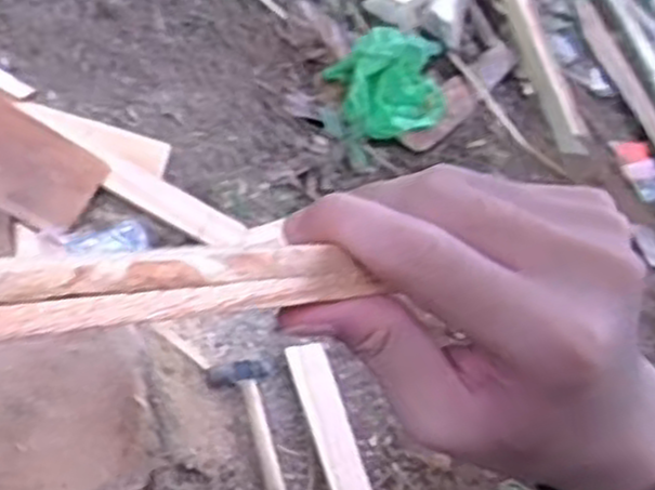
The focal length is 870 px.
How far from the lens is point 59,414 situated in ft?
2.092

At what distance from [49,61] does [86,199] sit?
18.5 centimetres

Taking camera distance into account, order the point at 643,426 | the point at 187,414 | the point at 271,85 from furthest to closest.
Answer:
the point at 271,85, the point at 187,414, the point at 643,426

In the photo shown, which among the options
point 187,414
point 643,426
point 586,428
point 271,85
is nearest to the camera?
point 586,428

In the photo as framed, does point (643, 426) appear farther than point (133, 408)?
No

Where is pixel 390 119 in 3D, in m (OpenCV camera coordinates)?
(0.083, -0.169, 1.221)

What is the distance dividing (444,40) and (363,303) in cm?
117.0

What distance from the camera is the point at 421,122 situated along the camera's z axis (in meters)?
1.243

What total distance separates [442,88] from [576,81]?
1.394ft

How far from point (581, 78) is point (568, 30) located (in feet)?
0.340

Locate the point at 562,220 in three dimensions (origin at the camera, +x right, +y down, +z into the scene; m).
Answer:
(0.065, -0.006, 0.251)

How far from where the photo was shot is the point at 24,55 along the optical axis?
95.4 cm

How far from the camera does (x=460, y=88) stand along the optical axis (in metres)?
1.341

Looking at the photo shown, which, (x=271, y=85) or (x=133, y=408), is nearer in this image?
(x=133, y=408)

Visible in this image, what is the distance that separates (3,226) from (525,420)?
0.712m

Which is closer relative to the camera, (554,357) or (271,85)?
(554,357)

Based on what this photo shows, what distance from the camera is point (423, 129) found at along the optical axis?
124.4 cm

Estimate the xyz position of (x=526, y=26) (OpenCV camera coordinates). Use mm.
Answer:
(281, -309, 1302)

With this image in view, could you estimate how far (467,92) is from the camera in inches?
52.85

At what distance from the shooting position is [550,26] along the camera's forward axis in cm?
165.0

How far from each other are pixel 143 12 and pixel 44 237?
339mm

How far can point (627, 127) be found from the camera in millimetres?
1567

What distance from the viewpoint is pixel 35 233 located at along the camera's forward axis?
834mm
